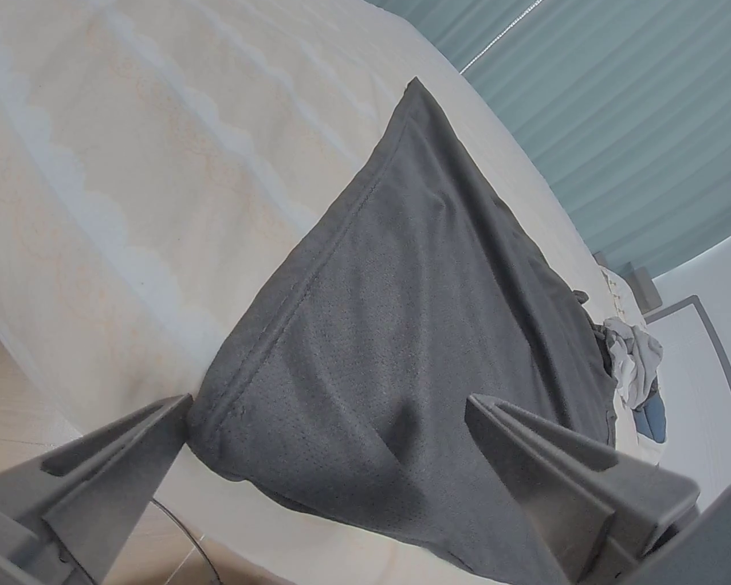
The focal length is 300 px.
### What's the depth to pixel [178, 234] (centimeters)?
Somewhere near 9.6 centimeters.

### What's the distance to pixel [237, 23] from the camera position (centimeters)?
Close to 16.3 centimeters.

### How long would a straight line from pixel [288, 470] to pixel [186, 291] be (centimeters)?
I get 7.2 centimeters.

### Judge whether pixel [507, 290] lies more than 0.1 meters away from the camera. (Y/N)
Y

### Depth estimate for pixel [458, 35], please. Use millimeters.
Somewhere near 1118 millimeters.

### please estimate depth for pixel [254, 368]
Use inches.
Estimated at 3.8 inches.

